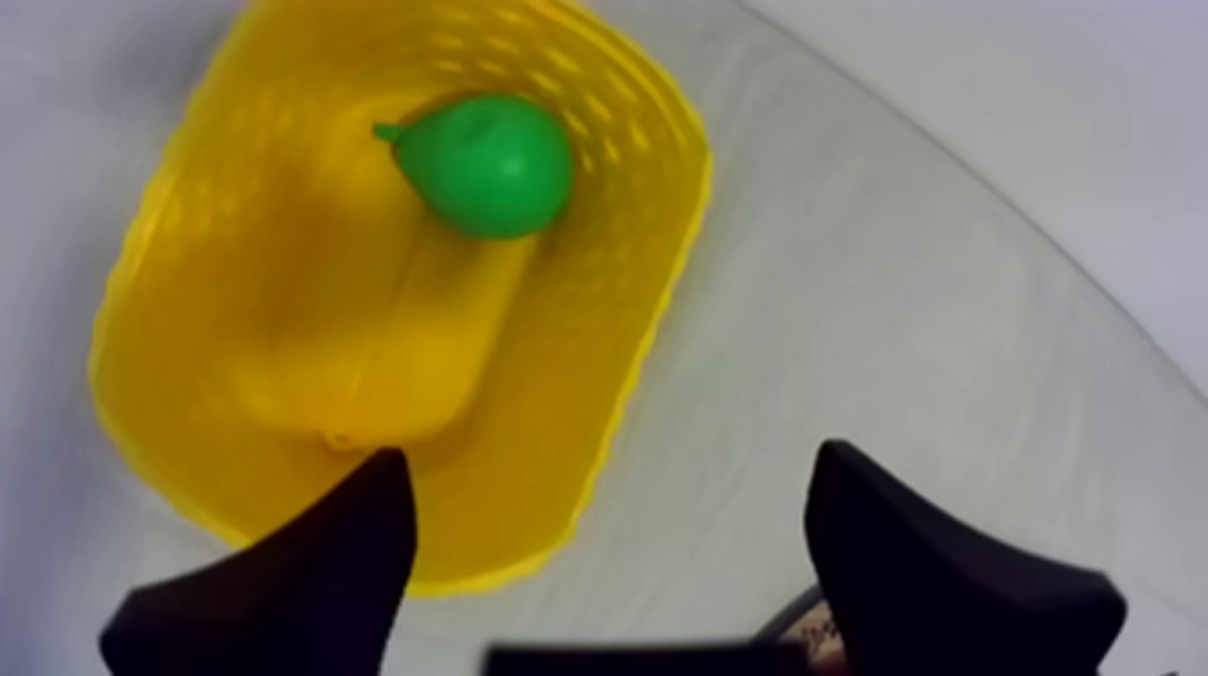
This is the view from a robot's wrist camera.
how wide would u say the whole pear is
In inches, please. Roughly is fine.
approx. 3 inches
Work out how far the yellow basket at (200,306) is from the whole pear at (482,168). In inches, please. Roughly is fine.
approx. 5 inches
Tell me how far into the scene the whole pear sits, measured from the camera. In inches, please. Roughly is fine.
approx. 11 inches
